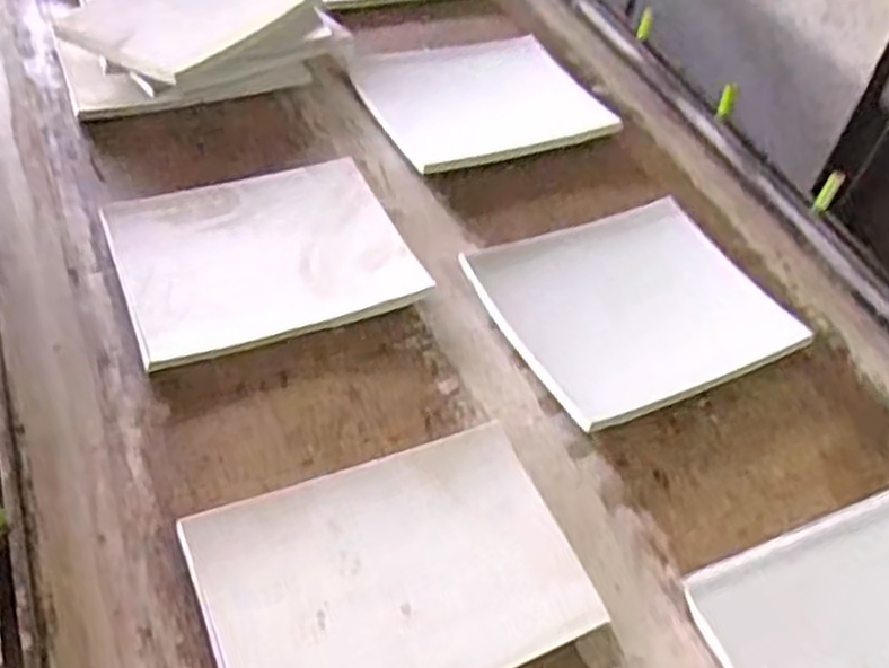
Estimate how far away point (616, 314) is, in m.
0.882
